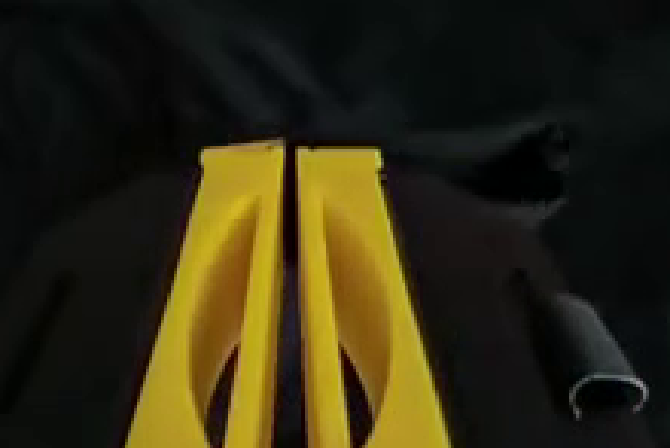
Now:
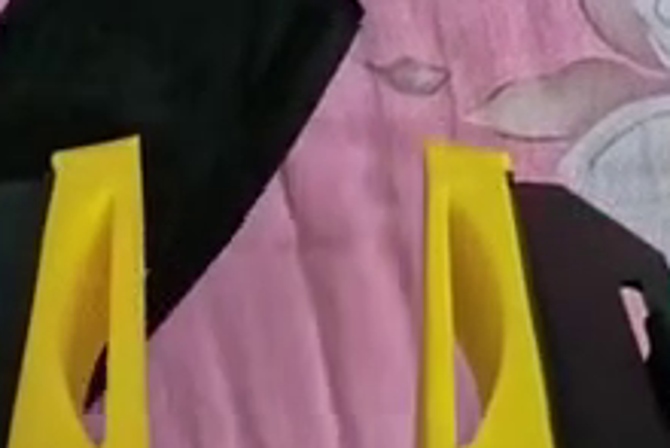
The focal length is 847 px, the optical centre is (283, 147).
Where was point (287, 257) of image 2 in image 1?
out of view
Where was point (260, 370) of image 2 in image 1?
out of view
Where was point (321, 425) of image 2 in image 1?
out of view
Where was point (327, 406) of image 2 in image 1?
out of view
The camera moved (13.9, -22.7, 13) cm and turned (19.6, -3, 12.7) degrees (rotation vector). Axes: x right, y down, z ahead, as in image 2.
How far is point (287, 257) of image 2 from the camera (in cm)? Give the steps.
Match in image 1: out of view, so can't triangulate
Estimated depth ≈ 27.2 cm
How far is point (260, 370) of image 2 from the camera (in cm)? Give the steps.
Match in image 1: out of view, so can't triangulate
Estimated depth ≈ 27.8 cm
